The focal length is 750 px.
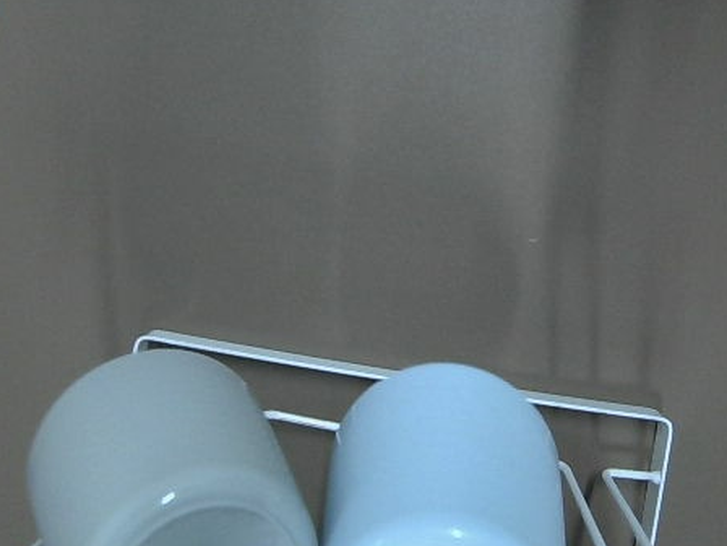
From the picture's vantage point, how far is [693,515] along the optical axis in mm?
327

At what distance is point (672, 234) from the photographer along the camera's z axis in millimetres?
315

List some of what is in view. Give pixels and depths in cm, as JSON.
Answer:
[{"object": "grey cup", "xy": [164, 486], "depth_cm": 17.3}]

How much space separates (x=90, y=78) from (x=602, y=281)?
0.773ft

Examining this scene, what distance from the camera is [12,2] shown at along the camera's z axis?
0.321 meters

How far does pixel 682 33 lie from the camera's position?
306mm

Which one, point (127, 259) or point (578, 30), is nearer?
point (578, 30)

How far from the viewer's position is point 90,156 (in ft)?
1.069

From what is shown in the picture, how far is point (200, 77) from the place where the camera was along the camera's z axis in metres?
0.320

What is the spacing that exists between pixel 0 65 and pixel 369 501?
0.832ft

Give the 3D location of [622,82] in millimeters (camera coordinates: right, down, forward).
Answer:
(109, -81, 310)

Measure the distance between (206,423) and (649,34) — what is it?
24.0 centimetres

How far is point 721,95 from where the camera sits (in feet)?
1.011

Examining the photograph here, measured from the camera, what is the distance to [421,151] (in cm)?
31.8

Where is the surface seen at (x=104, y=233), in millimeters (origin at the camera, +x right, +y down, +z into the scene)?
(-111, -17, 329)

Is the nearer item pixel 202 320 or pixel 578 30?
pixel 578 30

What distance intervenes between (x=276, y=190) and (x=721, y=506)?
0.238m
